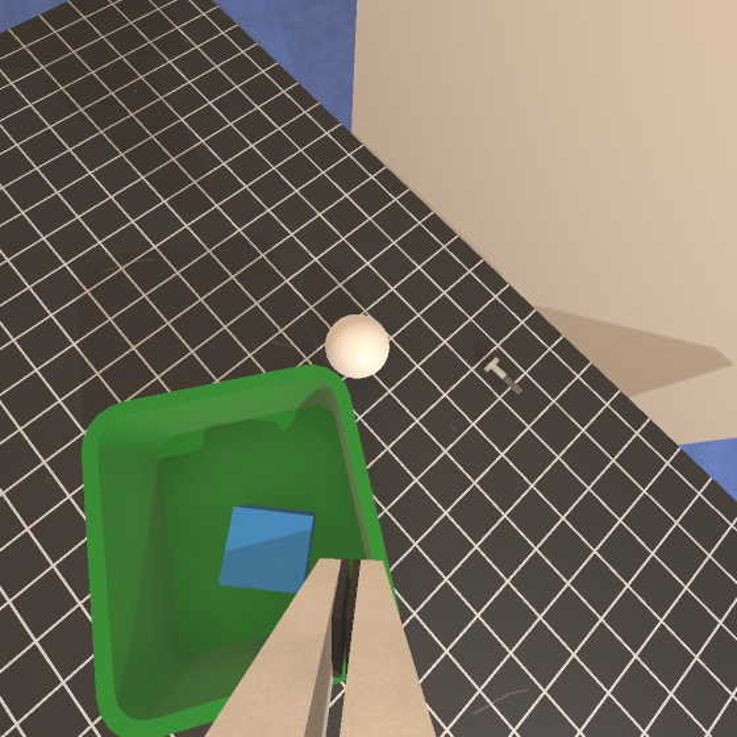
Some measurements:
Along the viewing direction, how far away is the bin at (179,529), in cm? 26.1 centimetres
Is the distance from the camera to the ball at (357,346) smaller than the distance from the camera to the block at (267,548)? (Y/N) N
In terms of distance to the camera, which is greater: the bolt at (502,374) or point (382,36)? point (382,36)
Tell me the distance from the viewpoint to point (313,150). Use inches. 13.8 inches
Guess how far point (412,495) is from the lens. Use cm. 28.0 centimetres
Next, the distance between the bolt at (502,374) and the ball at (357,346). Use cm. 11.0 centimetres
